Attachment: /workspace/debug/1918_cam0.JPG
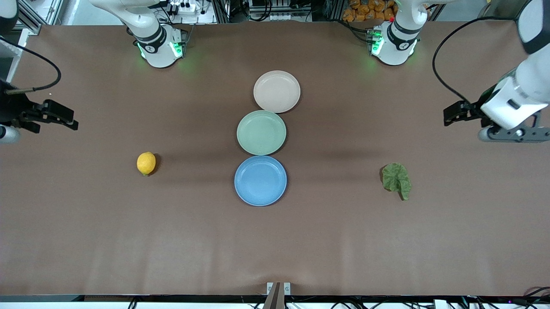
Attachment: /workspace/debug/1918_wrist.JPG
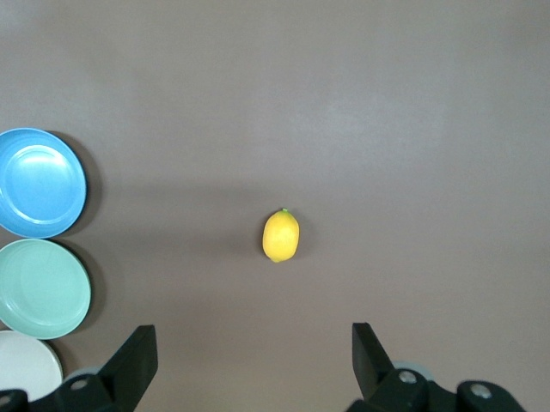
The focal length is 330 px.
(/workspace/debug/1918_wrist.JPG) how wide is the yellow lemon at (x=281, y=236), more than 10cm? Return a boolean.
false
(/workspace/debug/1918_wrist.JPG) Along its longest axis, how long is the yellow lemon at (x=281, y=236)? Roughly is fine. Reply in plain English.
I'd put the yellow lemon at (x=281, y=236) at 9cm.
